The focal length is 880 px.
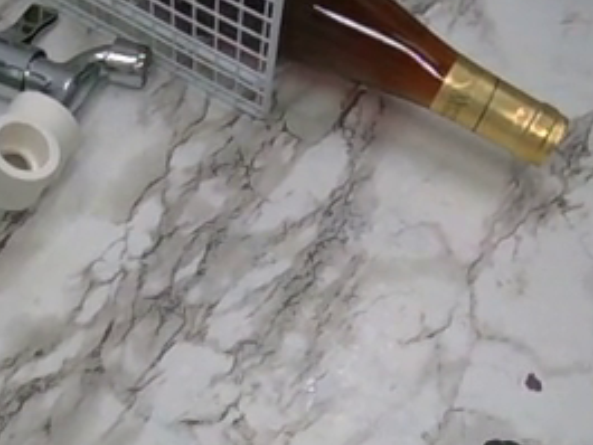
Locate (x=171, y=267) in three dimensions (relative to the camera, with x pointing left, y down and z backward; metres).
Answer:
(0.061, 0.022, -0.427)

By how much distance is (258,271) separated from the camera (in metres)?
0.431

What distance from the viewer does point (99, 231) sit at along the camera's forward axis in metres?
0.433

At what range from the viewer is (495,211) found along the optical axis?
463mm

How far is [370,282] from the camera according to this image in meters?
0.434

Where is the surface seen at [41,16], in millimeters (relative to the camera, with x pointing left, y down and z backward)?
(140, -112, -495)

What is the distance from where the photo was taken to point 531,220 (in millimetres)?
463

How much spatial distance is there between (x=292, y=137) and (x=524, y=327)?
0.155 meters

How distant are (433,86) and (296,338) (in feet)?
0.461

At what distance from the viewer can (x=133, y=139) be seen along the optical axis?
1.519ft

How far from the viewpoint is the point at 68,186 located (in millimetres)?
445

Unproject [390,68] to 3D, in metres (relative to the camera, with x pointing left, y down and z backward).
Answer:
(-0.046, -0.074, -0.448)

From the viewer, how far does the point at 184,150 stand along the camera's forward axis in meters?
0.463

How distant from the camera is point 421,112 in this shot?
1.614 ft

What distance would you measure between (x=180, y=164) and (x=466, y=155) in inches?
5.97

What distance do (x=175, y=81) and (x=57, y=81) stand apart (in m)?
0.066

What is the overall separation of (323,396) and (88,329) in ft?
0.375

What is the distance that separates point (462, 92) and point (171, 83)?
154mm
